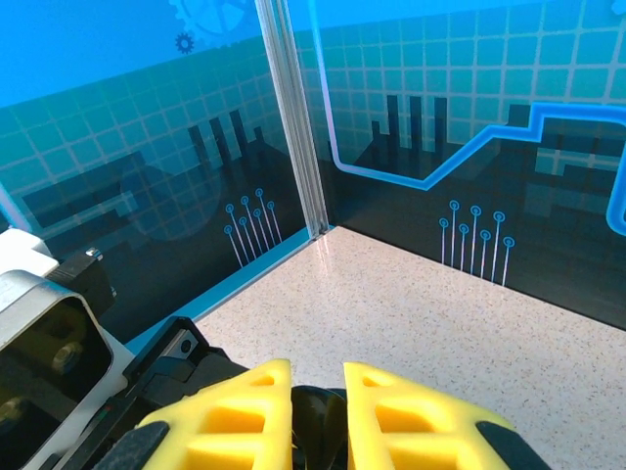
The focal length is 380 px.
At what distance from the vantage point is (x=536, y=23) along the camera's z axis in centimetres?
42.9

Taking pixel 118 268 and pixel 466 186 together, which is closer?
pixel 466 186

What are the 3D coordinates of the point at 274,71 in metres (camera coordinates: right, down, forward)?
(-0.076, -0.318, 0.727)

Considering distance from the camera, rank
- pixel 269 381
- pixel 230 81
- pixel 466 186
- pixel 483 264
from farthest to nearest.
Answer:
pixel 230 81 > pixel 483 264 > pixel 466 186 > pixel 269 381

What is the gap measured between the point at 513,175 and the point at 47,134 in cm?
65.1

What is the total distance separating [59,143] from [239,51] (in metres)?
0.334

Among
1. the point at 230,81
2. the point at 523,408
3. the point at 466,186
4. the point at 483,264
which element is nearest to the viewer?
the point at 523,408

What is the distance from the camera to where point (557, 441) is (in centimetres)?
41.5

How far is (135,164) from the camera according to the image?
616 millimetres

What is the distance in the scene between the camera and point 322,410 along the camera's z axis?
85 millimetres

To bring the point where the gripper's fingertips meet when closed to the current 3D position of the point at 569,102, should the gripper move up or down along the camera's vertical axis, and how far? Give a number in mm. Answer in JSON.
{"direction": "up", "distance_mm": 194}

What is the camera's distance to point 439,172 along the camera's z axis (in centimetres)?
61.8

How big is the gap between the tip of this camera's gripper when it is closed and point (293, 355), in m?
0.515

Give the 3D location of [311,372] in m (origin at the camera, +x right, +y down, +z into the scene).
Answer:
(-0.004, 0.193, 0.552)

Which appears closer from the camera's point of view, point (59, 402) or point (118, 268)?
point (59, 402)

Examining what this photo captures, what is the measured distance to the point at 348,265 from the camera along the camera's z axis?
2.448ft

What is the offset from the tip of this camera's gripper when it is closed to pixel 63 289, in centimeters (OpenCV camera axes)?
(-7.2, -2.0, 1.4)

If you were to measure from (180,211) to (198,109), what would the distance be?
183 mm

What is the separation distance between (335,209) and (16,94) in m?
0.586

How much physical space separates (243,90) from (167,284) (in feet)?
1.269

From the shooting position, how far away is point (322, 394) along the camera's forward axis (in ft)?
0.284

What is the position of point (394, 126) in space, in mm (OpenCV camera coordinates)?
(135, -188, 641)

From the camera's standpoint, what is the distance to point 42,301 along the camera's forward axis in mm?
101

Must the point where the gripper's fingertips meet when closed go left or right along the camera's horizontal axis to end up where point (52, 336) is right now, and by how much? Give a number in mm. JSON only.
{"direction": "left", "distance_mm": 73}

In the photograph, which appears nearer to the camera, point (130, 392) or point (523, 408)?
point (130, 392)

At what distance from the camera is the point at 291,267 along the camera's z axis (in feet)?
2.539
